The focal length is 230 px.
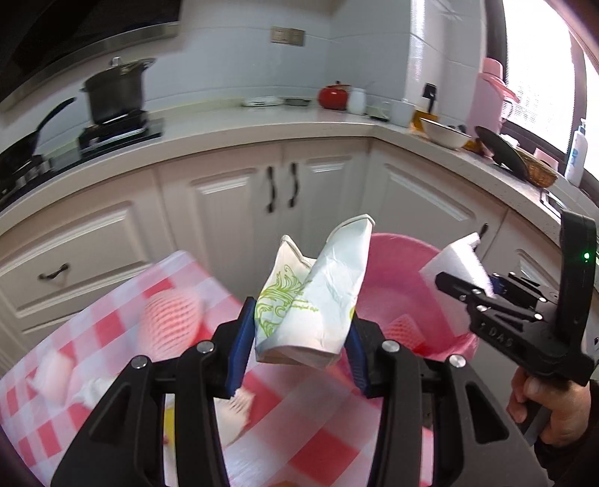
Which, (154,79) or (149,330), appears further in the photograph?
(154,79)

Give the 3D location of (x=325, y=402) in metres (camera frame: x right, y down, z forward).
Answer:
(0.032, 0.182, 0.224)

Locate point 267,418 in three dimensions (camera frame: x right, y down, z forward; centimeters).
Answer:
(-3.4, 19.3, 20.4)

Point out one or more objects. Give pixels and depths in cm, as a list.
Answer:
- pink bin [397, 269]: 40.0 cm
- crumpled white paper bag [315, 296]: 11.2 cm

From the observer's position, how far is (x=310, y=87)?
38.82 inches

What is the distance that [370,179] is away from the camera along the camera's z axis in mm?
703

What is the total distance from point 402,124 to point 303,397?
31.58 inches

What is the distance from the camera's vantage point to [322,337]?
3.93 inches

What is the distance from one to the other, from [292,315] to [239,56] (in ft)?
3.607

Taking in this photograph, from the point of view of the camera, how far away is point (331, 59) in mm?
891

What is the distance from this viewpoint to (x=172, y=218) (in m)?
0.475

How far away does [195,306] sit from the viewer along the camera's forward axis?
279 mm

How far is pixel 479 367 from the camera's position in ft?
1.446

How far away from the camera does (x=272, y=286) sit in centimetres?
12.1

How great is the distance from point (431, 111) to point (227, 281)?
2.859ft

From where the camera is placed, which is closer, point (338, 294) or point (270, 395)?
point (338, 294)

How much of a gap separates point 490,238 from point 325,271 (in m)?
0.515

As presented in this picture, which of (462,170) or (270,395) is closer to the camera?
(270,395)
